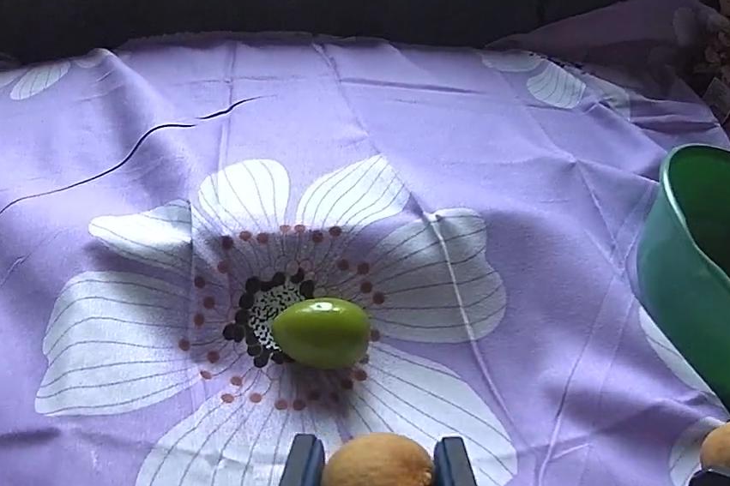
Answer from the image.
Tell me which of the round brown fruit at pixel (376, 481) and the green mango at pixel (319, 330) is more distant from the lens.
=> The green mango.
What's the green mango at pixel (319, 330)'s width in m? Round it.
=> 0.03 meters.
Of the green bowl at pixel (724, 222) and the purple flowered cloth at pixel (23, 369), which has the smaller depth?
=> The purple flowered cloth.
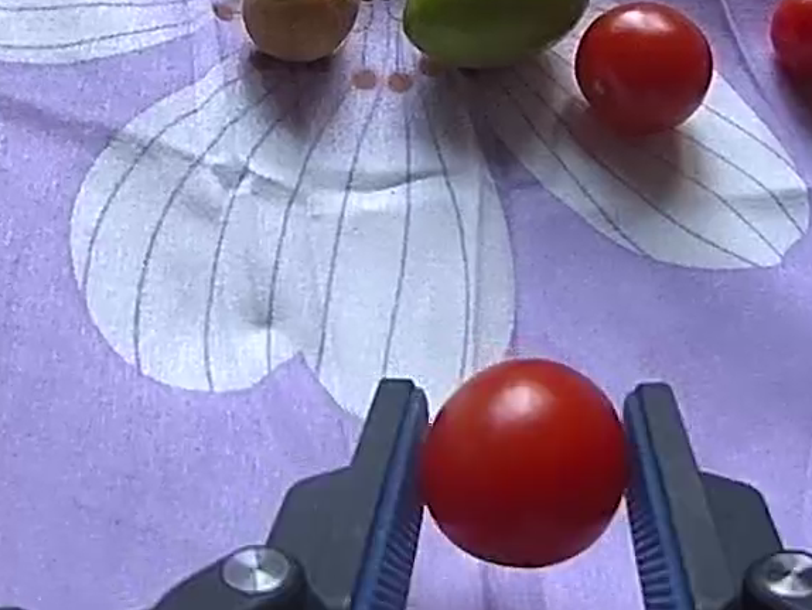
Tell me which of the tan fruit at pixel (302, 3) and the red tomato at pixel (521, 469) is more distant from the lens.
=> The tan fruit.
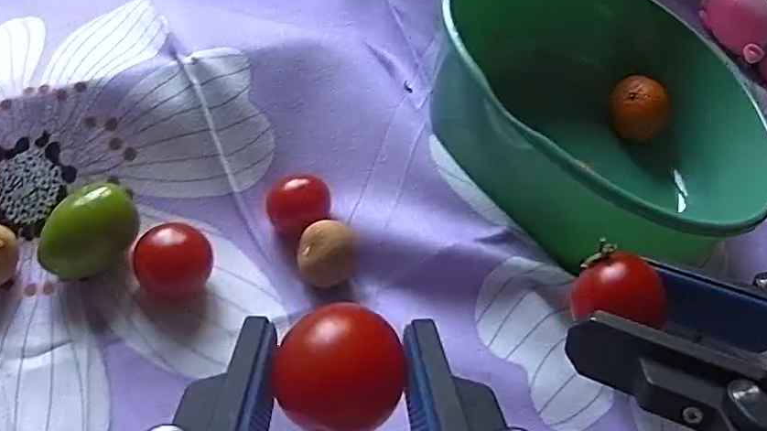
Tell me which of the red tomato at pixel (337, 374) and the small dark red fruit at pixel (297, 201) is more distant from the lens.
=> The small dark red fruit.
